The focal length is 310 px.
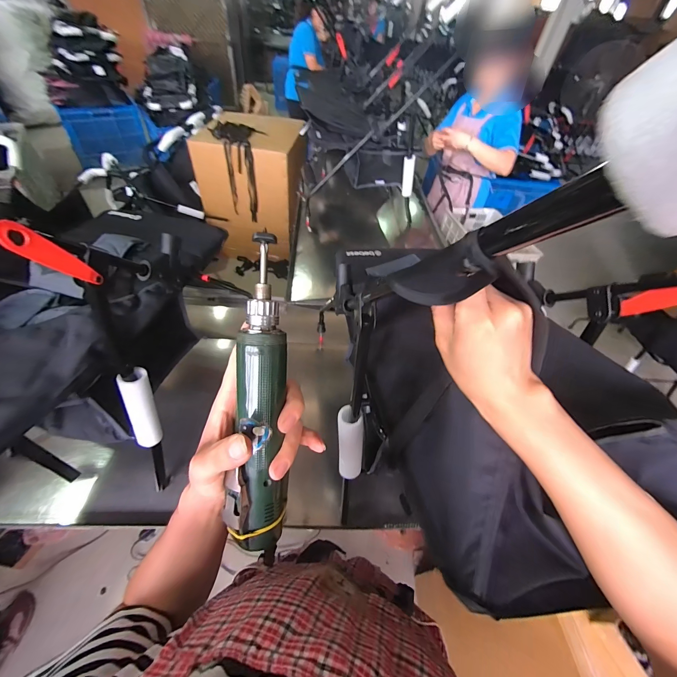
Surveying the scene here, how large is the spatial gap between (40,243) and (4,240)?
0.112 ft

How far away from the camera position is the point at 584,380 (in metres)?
0.457

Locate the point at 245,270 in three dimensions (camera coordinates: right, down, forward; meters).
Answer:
(-0.688, -0.503, 2.277)

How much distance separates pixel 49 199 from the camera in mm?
2073

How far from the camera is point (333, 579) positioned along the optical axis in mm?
325

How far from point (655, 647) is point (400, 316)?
35.5cm

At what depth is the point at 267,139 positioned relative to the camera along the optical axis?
2021 millimetres

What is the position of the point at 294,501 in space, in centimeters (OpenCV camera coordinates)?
(-14.4, 53.2, 100.9)

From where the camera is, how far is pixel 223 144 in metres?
1.836

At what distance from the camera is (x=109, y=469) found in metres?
0.741

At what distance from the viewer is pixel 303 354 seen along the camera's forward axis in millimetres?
1081

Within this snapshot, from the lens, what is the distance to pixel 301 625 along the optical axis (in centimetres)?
24.1

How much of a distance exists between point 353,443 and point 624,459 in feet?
1.216

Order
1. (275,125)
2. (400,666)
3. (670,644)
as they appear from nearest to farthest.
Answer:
(670,644)
(400,666)
(275,125)

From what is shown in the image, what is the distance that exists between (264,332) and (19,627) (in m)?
1.538

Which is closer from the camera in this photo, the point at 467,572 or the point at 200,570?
the point at 467,572

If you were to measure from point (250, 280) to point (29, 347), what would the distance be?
1842 millimetres

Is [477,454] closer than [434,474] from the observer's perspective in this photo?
Yes

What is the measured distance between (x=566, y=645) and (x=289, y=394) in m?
0.677

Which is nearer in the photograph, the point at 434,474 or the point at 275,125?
the point at 434,474

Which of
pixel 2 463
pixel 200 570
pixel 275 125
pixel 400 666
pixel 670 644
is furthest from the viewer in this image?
pixel 275 125

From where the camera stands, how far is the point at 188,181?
2.115 metres

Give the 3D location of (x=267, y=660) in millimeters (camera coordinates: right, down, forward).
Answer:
(-48, 216, 207)
